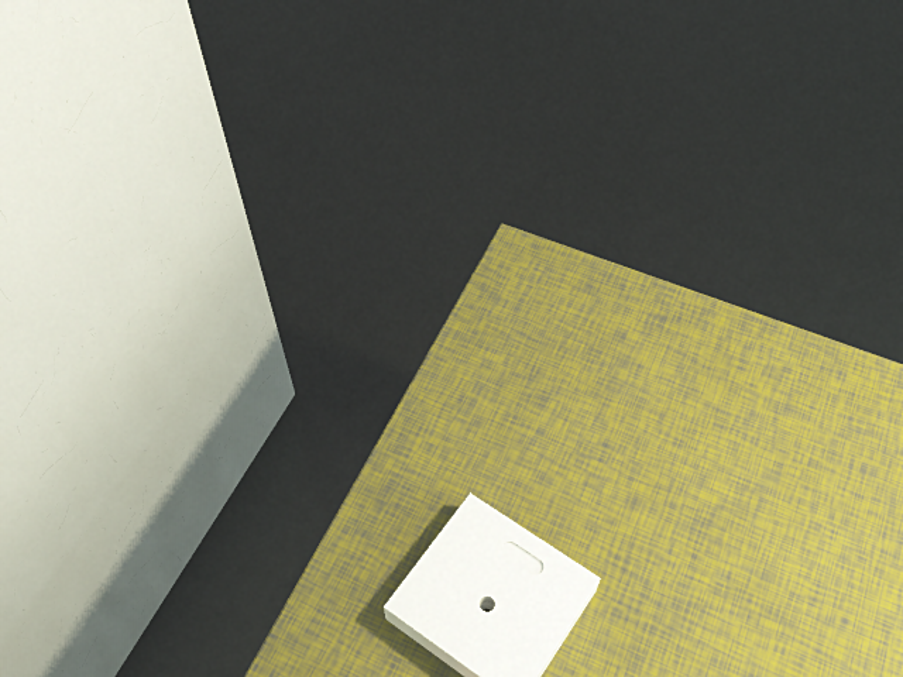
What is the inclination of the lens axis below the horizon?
57 deg
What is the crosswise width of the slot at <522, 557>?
0.6 inches
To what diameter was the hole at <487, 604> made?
0.5 inches
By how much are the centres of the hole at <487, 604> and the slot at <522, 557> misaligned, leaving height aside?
1.9 inches
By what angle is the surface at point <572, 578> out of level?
0 deg
